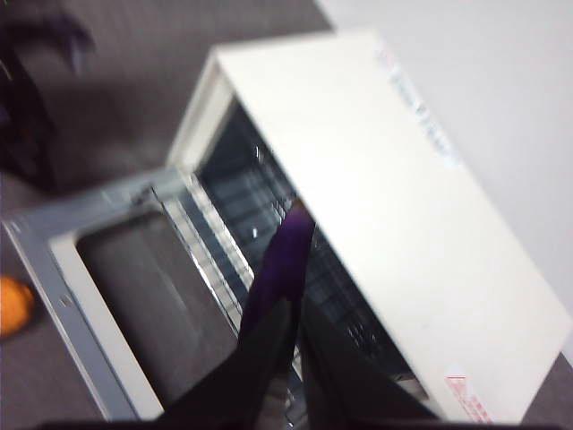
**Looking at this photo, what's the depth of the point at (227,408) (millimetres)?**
68 millimetres

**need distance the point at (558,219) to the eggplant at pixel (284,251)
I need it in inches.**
23.8 inches

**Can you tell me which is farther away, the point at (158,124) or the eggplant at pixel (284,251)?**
the point at (158,124)

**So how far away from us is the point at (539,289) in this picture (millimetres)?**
387 millimetres

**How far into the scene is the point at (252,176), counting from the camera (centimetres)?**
49.4 centimetres

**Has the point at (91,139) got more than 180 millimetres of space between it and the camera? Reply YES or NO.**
YES

